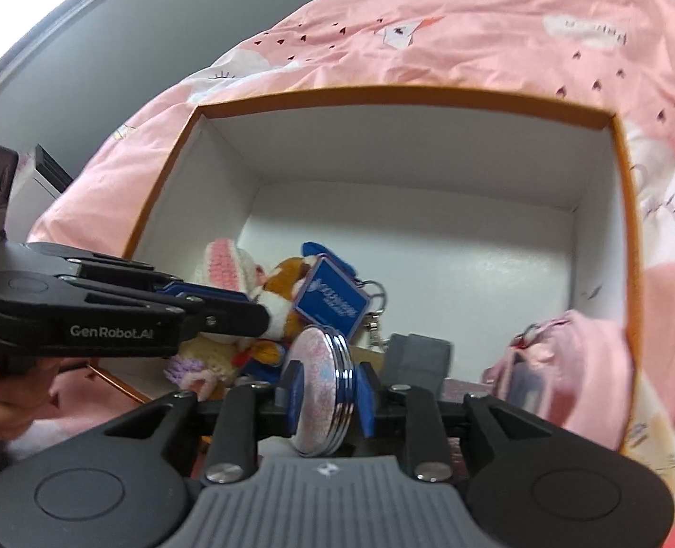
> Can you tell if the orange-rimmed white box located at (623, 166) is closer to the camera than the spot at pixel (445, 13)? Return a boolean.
True
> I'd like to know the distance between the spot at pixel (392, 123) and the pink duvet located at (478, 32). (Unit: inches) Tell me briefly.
Roughly 12.7 in in a straight line.
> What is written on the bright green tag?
The tag is blue, not green; its small writing is hard to read
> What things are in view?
Grippers, a box, plush toys, a blue tag, a round shiny-edged object, a pink pouch, patterned bedding
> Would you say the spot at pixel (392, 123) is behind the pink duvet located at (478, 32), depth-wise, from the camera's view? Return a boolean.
False
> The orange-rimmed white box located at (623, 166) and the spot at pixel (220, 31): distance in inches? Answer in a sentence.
I get 62.8 in.
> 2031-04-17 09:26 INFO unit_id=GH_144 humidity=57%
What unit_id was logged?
GH_144
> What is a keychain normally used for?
Holding keys together
